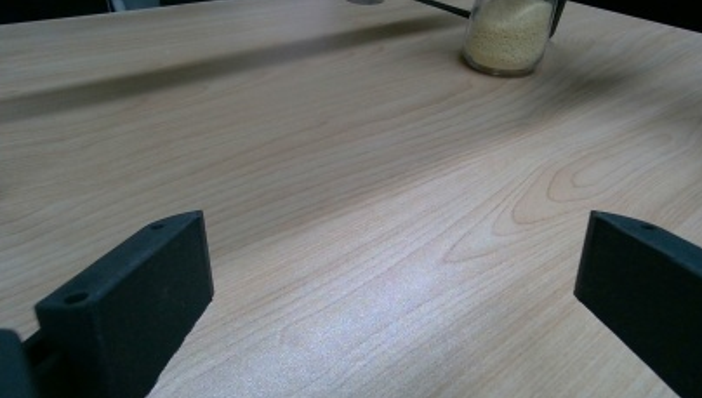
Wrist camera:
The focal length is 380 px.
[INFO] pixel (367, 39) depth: 52 centimetres.
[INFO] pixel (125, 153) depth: 31 centimetres.
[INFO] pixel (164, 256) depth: 7 centimetres.
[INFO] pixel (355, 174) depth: 29 centimetres.
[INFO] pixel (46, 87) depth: 39 centimetres.
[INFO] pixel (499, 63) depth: 43 centimetres.
